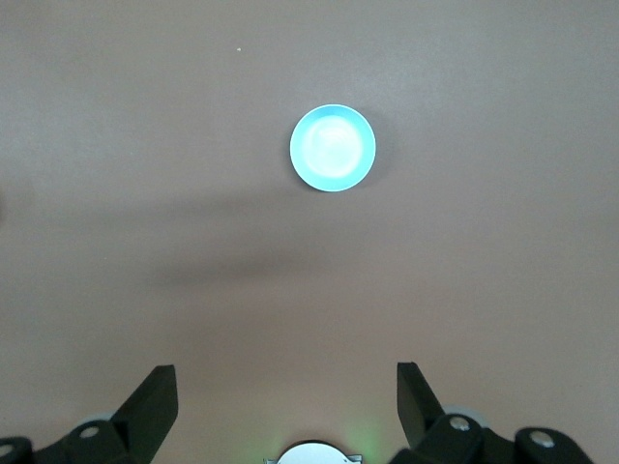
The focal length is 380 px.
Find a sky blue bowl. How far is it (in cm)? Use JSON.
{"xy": [332, 142], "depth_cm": 55.8}
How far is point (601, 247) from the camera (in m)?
0.590
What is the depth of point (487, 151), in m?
0.558
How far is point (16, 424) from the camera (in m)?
0.714
